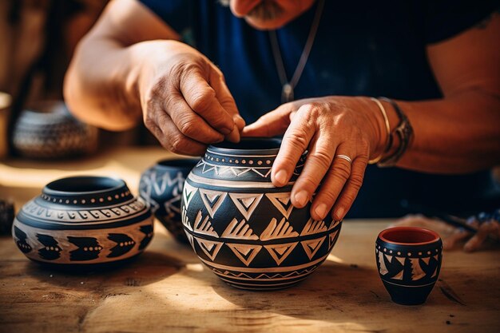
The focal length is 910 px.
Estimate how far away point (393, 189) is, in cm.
138.1
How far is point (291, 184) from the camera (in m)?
0.907
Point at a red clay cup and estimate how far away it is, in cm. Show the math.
Location: (408, 263)
Opposite edges: (406, 227), (410, 304)
Size in the image = sqrt((410 - 406)**2 + (304 - 227)**2) = 77 px
Physical size ~ 7.7 cm
Depth = focal length * physical size / size in the image = 910 * 7.7 / 77 = 91.0 cm
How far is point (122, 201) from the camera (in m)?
1.000
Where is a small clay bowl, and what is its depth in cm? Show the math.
Location: (84, 223)
Opposite edges: (12, 229), (151, 218)
Size in the image = sqrt((151 - 12)**2 + (229 - 218)**2) = 139 px
Physical size ~ 15.1 cm
Depth = focal length * physical size / size in the image = 910 * 15.1 / 139 = 98.9 cm
